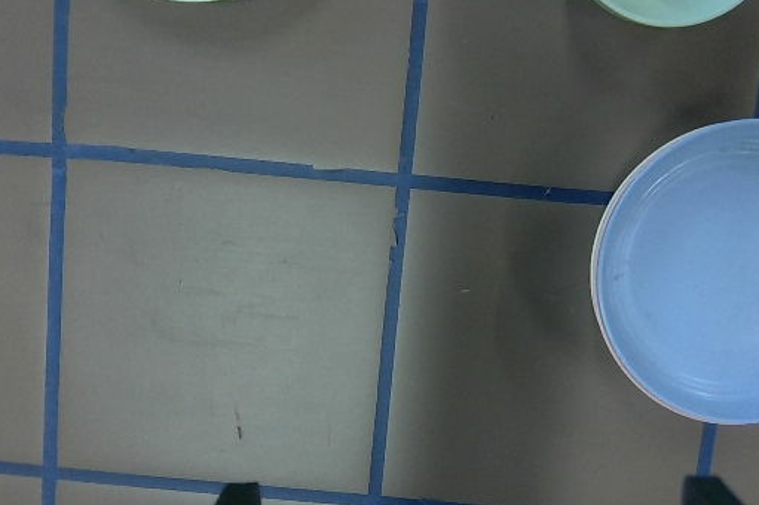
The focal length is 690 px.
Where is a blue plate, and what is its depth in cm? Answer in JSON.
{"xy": [738, 256], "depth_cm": 48.8}
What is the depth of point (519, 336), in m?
0.502
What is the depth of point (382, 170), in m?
0.486
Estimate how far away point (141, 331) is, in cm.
50.0
